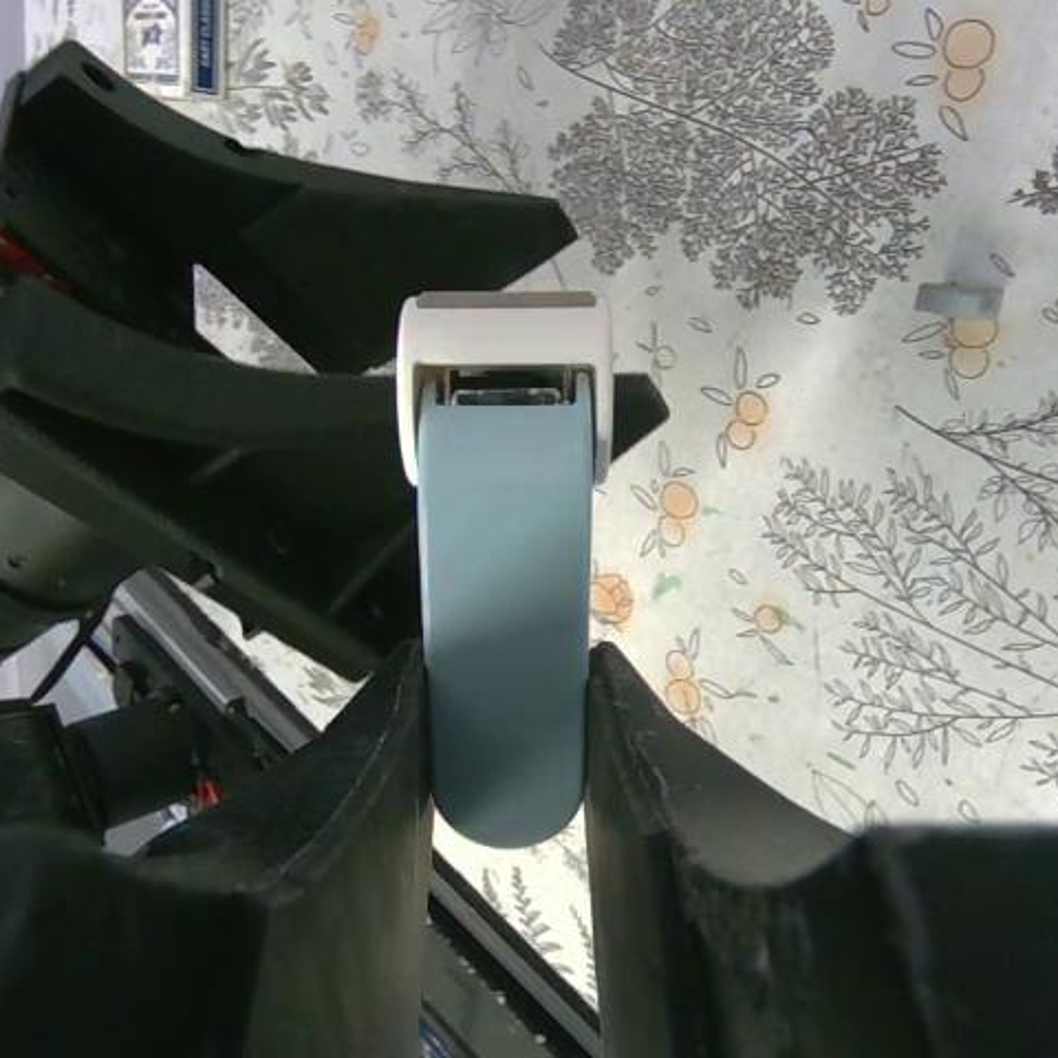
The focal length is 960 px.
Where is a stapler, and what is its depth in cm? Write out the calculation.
Location: (508, 552)
Edges: (502, 291), (526, 846)
Apparent span = √((526 − 502)² + (846 − 291)²) = 556 px
Actual span ≈ 7.5 cm
Distance from the camera = focal length × actual span / apparent span = 960 × 7.5 / 556 = 12.9 cm
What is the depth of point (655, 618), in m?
0.297
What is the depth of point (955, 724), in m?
0.234
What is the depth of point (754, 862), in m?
0.064
